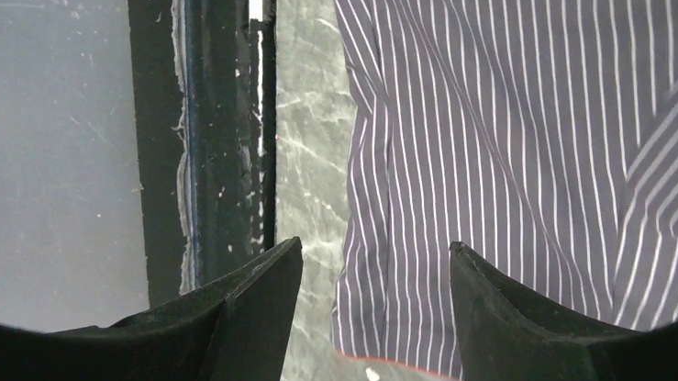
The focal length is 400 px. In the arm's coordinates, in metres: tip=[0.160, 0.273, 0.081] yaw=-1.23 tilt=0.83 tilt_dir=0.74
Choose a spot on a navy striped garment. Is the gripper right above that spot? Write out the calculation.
Navy striped garment: at (562, 99)
Going straight down, the gripper lands at: (432, 219)
Gap right in the image ≈ 0.063 m
Gap up in the image ≈ 0.060 m
Image right, in the arm's axes = (cos(yaw), sin(yaw)) = (cos(-1.23), sin(-1.23)) = (0.334, -0.942)
Image up, in the arm's axes = (-sin(yaw), cos(yaw)) = (0.942, 0.334)
Move = gap right × image right + gap up × image up = 0.063 × (0.334, -0.942) + 0.060 × (0.942, 0.334) = (0.078, -0.039) m
New position = tip + move = (0.160, 0.273) + (0.078, -0.039) = (0.238, 0.234) m
Length of the move = √(0.078² + (-0.039)²) = 0.087 m
Lined up (within 0.02 m)? 0.087 ≥ 0.02, so no
